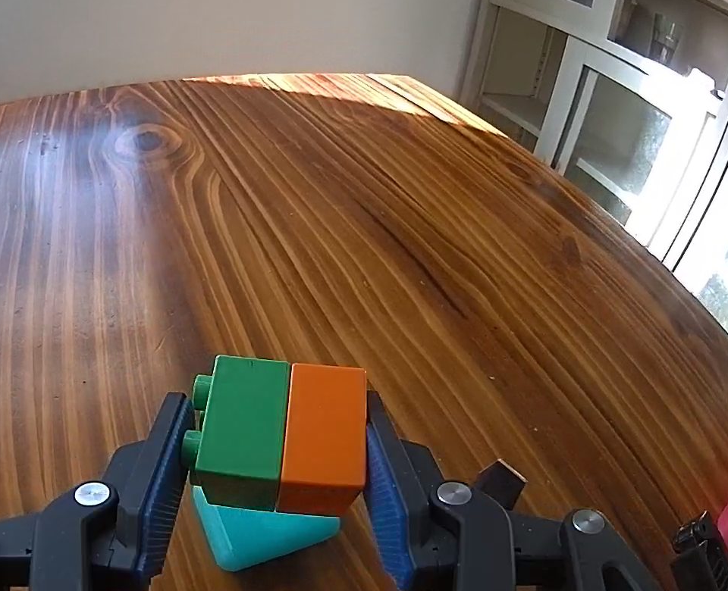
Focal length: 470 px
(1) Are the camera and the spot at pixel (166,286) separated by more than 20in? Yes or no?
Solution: no
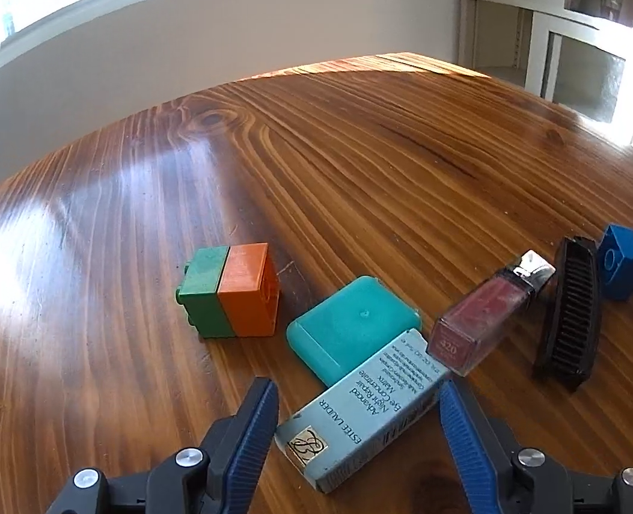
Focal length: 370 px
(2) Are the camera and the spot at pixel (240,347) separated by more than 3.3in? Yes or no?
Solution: yes
